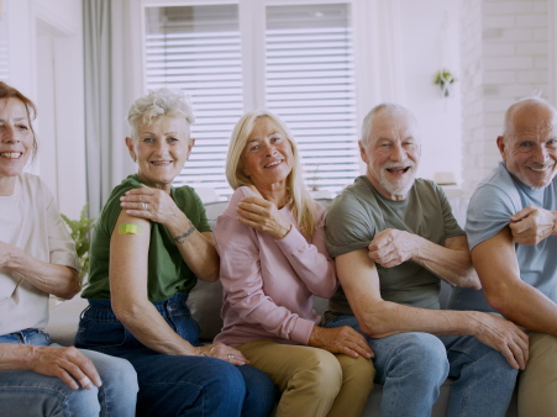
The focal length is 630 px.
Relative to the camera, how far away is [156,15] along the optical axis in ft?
19.5

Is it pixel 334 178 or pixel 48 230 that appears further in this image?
pixel 334 178

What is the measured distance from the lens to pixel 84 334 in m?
1.78

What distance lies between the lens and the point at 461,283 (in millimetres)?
1927

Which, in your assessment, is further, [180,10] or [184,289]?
[180,10]

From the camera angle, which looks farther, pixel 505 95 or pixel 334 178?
pixel 334 178

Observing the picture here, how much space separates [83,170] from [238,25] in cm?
199

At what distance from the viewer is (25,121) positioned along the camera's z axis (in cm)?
167

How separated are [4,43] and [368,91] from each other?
3.14 meters

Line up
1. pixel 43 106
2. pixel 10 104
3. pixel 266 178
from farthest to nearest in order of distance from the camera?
pixel 43 106 → pixel 266 178 → pixel 10 104

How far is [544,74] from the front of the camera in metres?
4.01

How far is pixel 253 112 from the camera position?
1.99 metres

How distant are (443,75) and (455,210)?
408 centimetres

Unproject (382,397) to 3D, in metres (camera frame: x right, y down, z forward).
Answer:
(0.27, 0.50, 1.65)

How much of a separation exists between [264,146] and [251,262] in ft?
1.23

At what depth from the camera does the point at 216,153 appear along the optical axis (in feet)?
19.6

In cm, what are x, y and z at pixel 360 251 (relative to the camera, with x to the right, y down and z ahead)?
(24, 12, 182)

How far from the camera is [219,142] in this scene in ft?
19.5

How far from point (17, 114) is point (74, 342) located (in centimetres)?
70

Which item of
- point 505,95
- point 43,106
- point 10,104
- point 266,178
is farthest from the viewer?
point 43,106

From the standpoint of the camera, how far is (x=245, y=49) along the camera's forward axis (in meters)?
5.91

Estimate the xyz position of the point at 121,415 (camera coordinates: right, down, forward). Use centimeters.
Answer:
(-37, 48, 146)

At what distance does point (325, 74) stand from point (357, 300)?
14.5 feet
